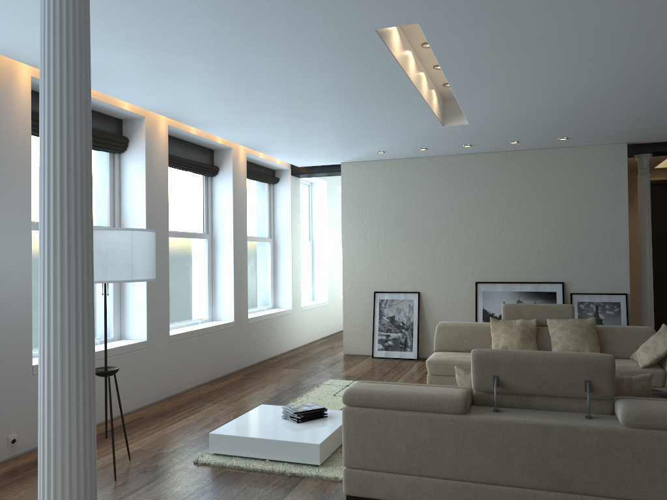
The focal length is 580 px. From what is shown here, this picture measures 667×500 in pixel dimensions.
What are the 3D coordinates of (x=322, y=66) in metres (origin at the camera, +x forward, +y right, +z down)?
(4.50, -0.09, -1.43)

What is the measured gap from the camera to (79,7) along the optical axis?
1920 millimetres

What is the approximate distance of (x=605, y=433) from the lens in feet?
10.1

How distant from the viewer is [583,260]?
7862 mm

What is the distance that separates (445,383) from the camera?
628 cm

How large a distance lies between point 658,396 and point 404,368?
3.57 metres

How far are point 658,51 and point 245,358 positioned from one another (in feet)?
19.7

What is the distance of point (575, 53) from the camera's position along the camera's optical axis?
4276 mm

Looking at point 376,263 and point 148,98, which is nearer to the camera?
point 148,98

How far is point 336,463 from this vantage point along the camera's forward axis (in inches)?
164

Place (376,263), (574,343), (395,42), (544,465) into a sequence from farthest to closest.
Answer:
(376,263) → (574,343) → (395,42) → (544,465)

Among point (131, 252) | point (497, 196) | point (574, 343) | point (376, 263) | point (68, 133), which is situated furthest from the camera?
point (376, 263)

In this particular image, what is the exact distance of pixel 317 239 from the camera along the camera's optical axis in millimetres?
11338

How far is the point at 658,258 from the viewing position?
1023 centimetres

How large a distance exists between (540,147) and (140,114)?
5.24 meters

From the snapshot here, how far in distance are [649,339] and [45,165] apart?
592 cm

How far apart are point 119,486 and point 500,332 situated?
431cm

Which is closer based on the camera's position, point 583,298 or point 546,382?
point 546,382

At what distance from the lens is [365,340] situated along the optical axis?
349 inches

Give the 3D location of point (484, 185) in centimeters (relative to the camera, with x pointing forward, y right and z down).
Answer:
(830, 218, -93)

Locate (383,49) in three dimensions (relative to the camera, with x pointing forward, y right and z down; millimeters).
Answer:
(4134, 357, -1438)

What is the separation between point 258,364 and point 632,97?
5.71 metres

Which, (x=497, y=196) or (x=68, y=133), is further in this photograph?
(x=497, y=196)
